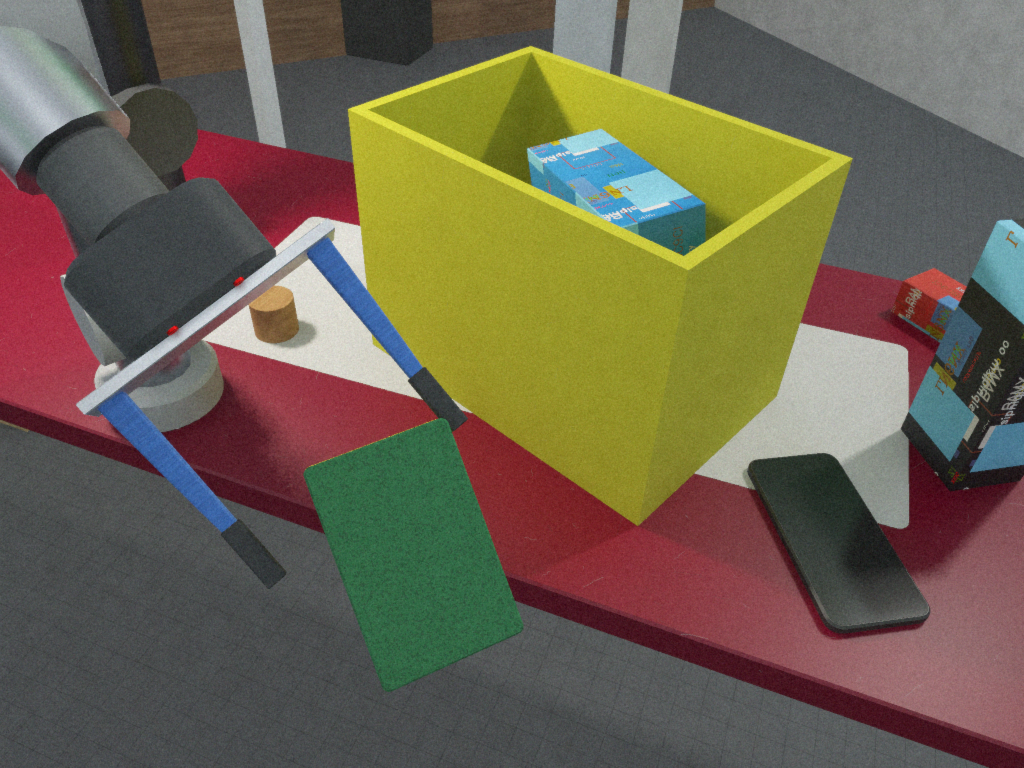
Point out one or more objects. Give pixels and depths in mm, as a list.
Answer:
- sponge [413, 552]: 362 mm

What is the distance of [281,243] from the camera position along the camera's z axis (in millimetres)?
877

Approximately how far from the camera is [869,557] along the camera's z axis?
574 millimetres

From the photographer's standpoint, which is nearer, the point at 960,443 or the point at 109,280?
the point at 109,280

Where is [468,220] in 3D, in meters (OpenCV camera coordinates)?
(-0.030, -0.113, 0.570)

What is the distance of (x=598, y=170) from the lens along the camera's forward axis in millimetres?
603

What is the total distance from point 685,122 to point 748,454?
0.264 m

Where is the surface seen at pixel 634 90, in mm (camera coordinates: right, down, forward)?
(97, -233, 654)

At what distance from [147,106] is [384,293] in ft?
0.950

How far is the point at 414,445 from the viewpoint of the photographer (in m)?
0.366

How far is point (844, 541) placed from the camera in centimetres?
58.4

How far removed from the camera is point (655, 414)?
0.530 m

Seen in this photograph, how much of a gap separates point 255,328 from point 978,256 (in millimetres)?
2322

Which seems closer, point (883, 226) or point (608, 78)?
point (608, 78)

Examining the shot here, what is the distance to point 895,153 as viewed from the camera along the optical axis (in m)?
2.915

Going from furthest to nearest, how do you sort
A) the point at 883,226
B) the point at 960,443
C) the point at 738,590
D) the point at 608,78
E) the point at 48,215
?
1. the point at 883,226
2. the point at 48,215
3. the point at 608,78
4. the point at 960,443
5. the point at 738,590

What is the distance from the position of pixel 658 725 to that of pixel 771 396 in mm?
805

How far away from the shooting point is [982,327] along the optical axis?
581 millimetres
